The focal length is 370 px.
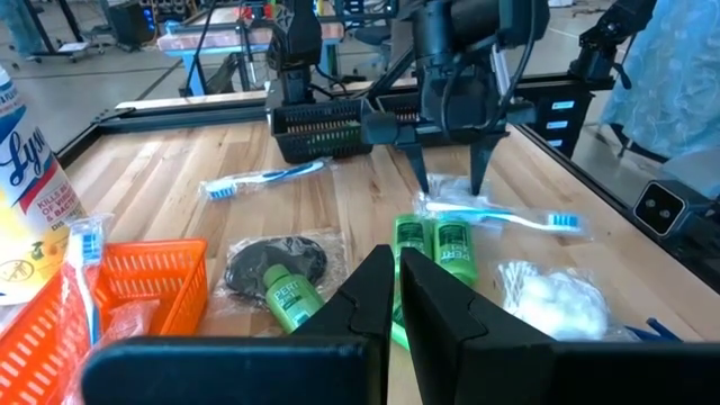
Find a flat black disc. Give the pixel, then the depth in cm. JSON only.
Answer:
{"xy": [250, 266], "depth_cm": 34.8}

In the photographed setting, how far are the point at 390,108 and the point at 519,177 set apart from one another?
10.01 inches

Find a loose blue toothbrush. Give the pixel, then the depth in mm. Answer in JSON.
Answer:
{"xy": [264, 178], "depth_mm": 494}

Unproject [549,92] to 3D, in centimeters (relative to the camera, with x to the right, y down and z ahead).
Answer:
(37.5, -22.5, 72.4)

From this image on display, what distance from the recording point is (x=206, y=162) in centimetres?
55.5

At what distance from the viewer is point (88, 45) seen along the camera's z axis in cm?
460.4

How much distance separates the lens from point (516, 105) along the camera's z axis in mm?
384

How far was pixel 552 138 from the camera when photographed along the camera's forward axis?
2.543ft

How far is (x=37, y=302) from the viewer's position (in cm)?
26.6

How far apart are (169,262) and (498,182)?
39.0 cm

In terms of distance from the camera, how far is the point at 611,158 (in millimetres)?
2144

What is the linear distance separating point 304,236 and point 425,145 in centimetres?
27.8

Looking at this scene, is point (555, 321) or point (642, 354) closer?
point (642, 354)

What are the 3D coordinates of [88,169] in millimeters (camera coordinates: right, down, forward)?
(-421, -55, 554)

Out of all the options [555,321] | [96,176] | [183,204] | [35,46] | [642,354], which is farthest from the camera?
[35,46]

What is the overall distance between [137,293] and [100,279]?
1.25 inches

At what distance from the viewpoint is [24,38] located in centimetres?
430.0

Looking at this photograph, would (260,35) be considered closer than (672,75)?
Yes

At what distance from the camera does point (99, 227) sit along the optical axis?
0.313 metres
